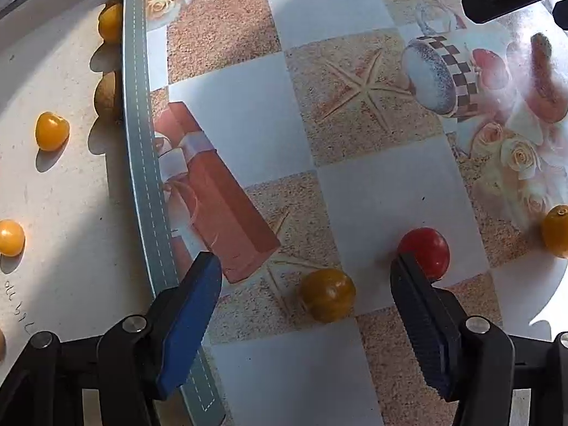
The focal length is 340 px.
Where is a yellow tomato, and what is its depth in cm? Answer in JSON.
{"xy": [327, 294], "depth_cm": 11.5}
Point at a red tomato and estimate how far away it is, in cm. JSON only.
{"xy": [426, 253], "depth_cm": 11.8}
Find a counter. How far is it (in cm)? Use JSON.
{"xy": [356, 135], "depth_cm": 14.9}
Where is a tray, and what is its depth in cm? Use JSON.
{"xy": [139, 104], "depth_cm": 14.1}
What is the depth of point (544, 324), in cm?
11.6
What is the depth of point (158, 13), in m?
0.183
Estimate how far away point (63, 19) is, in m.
0.189
